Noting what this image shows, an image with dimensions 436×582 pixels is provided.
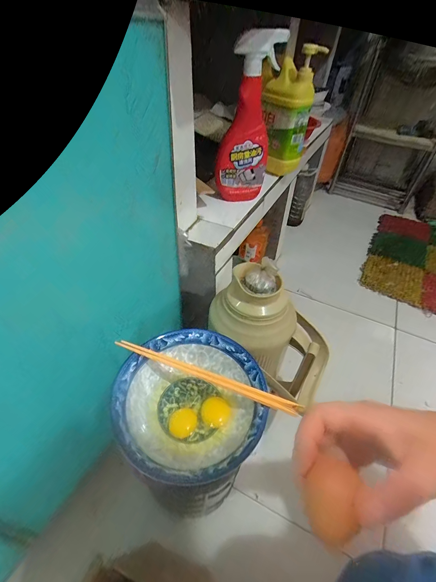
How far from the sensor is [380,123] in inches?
41.43

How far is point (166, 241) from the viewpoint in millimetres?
448

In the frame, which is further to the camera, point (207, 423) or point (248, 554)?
point (248, 554)

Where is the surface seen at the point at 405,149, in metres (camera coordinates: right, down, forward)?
(0.758, -0.574, 1.161)

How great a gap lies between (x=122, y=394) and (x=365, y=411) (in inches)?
10.10

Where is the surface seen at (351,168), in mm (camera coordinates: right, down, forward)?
(704, -647, 1513)

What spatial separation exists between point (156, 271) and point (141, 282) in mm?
30

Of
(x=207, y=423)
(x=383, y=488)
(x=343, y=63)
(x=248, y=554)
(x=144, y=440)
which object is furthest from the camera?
(x=343, y=63)

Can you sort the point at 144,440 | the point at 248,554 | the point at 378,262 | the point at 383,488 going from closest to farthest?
the point at 383,488
the point at 144,440
the point at 248,554
the point at 378,262

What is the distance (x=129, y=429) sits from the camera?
1.045ft

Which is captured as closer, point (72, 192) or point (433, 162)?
point (72, 192)

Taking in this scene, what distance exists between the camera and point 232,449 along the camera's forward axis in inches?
12.70

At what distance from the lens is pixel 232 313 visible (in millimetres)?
446

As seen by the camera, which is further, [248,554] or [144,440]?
[248,554]

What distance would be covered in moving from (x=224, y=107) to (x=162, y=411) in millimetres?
671

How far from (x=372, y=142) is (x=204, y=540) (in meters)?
1.468

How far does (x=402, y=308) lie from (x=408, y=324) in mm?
71

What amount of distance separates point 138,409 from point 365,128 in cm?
130.7

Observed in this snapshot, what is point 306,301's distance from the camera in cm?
93.7

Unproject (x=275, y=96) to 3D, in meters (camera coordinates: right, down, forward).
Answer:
(0.118, -0.401, 0.590)

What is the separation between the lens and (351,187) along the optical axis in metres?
1.381

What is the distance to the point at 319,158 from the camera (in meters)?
1.081

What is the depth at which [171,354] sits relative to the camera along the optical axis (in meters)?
0.398
